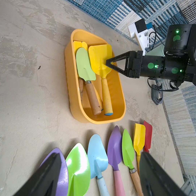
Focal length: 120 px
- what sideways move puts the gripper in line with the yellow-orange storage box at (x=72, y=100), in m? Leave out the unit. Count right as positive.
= -0.070
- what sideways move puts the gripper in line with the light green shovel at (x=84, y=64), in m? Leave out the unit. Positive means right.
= -0.045
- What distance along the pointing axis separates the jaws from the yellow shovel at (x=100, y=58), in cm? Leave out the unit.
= 30.4
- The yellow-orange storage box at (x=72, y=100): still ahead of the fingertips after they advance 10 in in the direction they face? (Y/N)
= N.
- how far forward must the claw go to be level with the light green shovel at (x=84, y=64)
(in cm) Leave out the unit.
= 27.1
